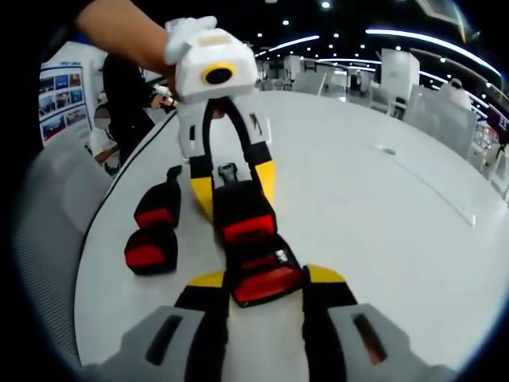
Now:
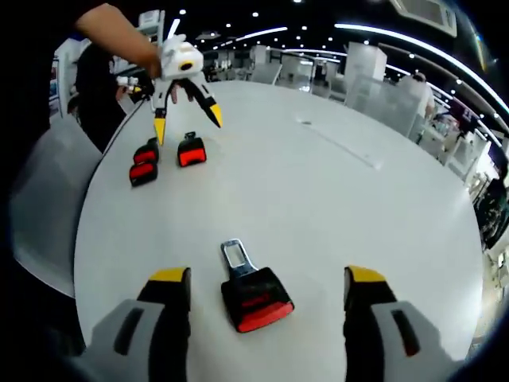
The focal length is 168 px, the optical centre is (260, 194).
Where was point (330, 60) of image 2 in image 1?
[364, 69]
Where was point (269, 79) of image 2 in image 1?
[313, 89]
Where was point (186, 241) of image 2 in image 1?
out of view
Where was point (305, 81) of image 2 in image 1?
[341, 91]
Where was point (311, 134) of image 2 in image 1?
[401, 171]
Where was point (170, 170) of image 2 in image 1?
[201, 253]
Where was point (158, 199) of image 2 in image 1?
hidden
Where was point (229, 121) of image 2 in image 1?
[289, 145]
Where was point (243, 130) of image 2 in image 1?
[317, 165]
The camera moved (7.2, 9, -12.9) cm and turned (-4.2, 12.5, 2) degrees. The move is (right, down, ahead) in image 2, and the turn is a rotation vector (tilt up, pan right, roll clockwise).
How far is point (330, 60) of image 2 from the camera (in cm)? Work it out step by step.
Same point in image 1: (364, 69)
Lens distortion: too large to triangulate
Estimated depth ≈ 382.4 cm
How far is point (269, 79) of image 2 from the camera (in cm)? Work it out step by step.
Same point in image 1: (313, 89)
Lens distortion: too large to triangulate
Estimated depth ≈ 128.2 cm
